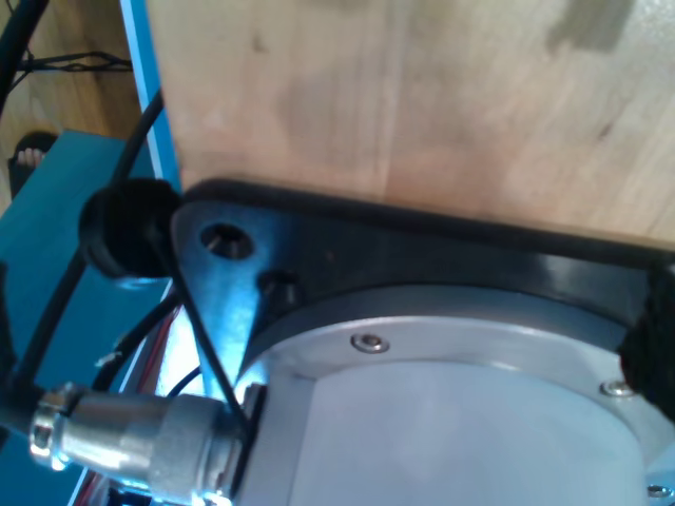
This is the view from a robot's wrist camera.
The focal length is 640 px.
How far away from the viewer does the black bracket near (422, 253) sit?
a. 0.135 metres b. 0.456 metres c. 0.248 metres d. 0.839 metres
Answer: a
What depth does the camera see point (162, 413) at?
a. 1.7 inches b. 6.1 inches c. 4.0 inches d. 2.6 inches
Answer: b
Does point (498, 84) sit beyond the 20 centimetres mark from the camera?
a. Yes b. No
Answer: b
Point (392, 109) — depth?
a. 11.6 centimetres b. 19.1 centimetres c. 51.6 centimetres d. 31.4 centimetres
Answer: a
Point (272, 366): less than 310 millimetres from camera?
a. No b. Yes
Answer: b
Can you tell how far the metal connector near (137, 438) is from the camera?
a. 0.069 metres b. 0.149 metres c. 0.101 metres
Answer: b
